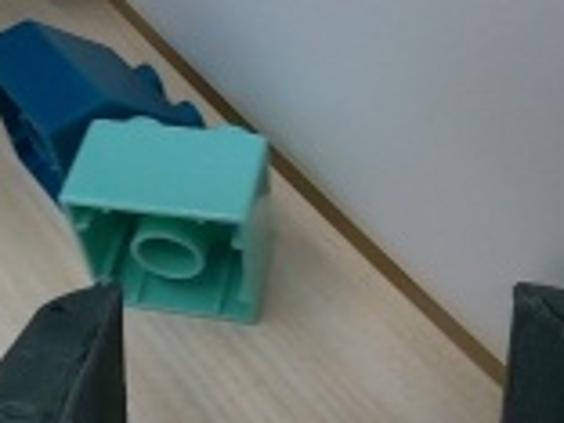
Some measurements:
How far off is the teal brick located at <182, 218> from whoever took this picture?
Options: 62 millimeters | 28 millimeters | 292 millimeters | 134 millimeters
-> 134 millimeters
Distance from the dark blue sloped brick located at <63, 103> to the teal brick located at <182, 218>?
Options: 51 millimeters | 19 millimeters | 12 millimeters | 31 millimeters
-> 31 millimeters
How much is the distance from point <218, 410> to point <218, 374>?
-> 7 millimeters
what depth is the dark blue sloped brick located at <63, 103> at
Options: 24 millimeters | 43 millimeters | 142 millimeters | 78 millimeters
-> 142 millimeters
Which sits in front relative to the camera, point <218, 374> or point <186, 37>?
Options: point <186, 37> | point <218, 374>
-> point <218, 374>
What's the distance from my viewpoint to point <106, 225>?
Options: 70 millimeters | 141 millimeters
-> 141 millimeters
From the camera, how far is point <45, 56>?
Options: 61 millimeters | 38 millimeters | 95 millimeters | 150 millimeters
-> 150 millimeters
